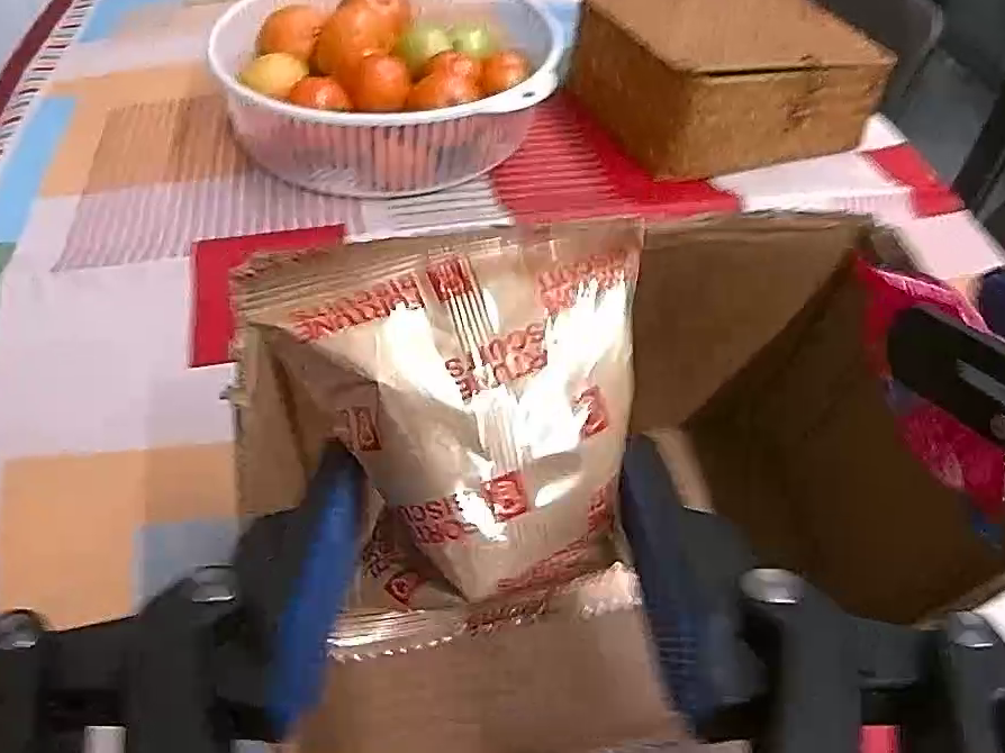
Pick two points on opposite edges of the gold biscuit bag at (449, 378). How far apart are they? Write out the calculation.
Actual size ~ 5.7 cm
Opposite edges: (434, 237), (474, 600)
Size in the image = sqrt((474 - 434)**2 + (600 - 237)**2) = 365 px
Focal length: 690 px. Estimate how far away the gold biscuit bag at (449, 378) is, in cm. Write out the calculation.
Distance = focal length * actual size / size in the image = 690 * 5.7 / 365 = 10.8 cm
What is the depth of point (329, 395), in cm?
10.0
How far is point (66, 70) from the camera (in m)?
0.563
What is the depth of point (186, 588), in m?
0.075
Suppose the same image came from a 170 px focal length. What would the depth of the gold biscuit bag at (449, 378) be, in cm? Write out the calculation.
Distance = focal length * actual size / size in the image = 170 * 5.7 / 365 = 2.7 cm
